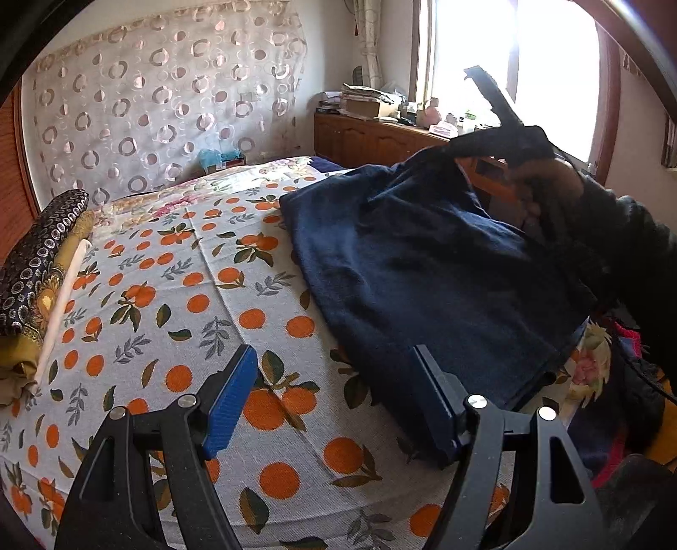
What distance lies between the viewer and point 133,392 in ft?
0.425

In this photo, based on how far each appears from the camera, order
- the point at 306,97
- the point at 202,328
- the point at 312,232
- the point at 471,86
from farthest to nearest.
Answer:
the point at 306,97 → the point at 471,86 → the point at 312,232 → the point at 202,328

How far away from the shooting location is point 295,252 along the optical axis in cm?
25.1

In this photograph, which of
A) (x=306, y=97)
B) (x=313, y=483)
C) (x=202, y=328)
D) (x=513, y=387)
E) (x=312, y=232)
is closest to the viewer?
(x=313, y=483)

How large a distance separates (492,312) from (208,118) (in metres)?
2.100

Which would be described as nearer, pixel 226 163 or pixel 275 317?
pixel 275 317

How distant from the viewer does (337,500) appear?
0.099 metres

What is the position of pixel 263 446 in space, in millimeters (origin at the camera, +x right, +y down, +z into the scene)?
(-37, 89, 120)

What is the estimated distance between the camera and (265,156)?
194.2 cm

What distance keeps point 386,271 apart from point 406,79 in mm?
2133

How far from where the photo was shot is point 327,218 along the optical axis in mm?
280

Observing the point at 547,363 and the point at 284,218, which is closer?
the point at 547,363

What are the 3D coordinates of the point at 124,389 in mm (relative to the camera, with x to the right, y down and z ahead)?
(-146, 74, 129)

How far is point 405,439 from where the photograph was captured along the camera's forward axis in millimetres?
125

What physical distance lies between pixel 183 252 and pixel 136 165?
1.843 meters

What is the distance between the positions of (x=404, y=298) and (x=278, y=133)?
2172mm

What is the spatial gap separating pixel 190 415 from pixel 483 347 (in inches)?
6.73

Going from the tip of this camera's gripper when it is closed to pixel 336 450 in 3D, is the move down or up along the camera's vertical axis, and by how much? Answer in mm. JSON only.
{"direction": "down", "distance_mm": 55}

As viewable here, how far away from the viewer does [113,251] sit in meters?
0.252

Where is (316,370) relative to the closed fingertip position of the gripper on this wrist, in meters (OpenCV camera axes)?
(-0.009, 0.020, 0.030)

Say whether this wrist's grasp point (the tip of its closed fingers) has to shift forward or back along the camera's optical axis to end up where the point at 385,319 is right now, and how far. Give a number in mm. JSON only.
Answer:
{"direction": "forward", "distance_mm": 46}

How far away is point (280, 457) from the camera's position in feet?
0.380

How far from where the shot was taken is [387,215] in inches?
10.43

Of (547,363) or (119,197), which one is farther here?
(119,197)

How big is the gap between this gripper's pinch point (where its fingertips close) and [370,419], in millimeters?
49

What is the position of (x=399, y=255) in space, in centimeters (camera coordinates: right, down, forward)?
(6.1, -2.7, 22.9)

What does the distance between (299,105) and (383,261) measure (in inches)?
87.28
